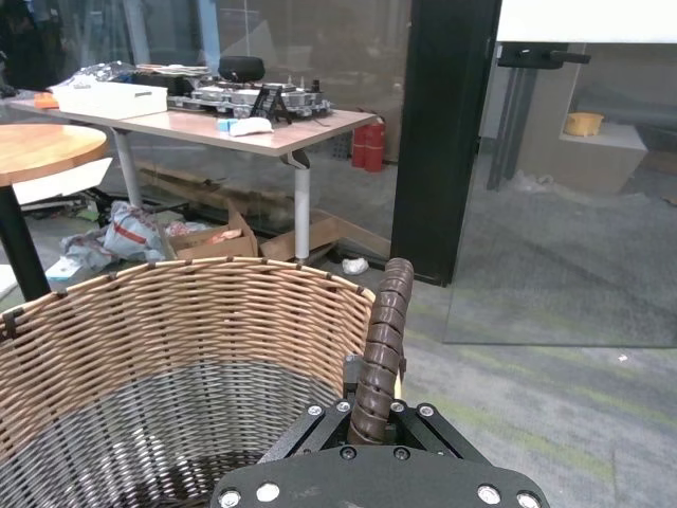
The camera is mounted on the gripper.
**Tell me the distance from the viewpoint to the spot at pixel (x=508, y=86). Tell me briefly.**
Around 1.130 meters.

**For this image, determine the depth of the spot at pixel (x=38, y=230). Tell me briefly.**
The spot at pixel (x=38, y=230) sits about 2.232 meters away.

**How much distance separates the camera from the spot at pixel (x=381, y=365)? Tell me briefly.**
Somewhere near 0.138 meters.

**Distance from camera to the spot at pixel (x=401, y=134) minus distance to the spot at pixel (x=517, y=236): what is it? Tell me briefly.**
Estimated 0.325 meters.

**So how far away from us is the spot at pixel (x=618, y=447) in this picture? Tell me briefly.**
It's about 1.178 meters away.

**Depth reading at the spot at pixel (x=249, y=290)? Tell me briefly.**
Roughly 0.408 meters.

**How far is the spot at pixel (x=249, y=290) to the spot at pixel (x=381, y=365)? Tell me briefly.**
I'd say 0.288 meters.

